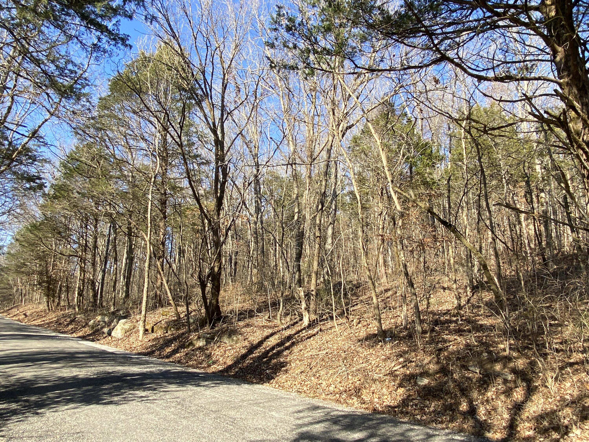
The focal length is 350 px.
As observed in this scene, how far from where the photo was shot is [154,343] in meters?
12.3

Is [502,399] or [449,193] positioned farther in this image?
[449,193]

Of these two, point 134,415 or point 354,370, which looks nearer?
point 134,415

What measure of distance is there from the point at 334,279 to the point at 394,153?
697 cm

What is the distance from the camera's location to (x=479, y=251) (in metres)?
7.84

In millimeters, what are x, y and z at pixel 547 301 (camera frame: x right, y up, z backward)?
(5093, -1615, -7020)

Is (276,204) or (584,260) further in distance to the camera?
(276,204)

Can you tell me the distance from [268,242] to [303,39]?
540 inches

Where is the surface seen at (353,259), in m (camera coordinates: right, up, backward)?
(2.57, -1.69, -15.31)

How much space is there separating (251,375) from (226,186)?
6822mm

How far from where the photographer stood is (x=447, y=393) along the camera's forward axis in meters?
5.35

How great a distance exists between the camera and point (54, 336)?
50.0ft

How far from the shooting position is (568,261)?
364 inches

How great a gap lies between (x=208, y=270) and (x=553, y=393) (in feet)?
31.1

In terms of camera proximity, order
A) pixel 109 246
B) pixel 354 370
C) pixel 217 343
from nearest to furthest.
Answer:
pixel 354 370
pixel 217 343
pixel 109 246

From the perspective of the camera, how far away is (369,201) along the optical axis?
13.5m

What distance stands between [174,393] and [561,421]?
18.8 feet

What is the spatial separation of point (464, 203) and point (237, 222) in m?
14.5

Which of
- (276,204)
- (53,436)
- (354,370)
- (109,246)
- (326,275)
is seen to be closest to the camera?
(53,436)

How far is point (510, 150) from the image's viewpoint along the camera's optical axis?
36.1 feet

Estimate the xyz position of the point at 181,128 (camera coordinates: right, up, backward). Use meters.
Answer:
(-3.28, 2.66, -10.09)

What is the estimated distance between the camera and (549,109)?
20.4ft

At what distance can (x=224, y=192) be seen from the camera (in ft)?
41.1
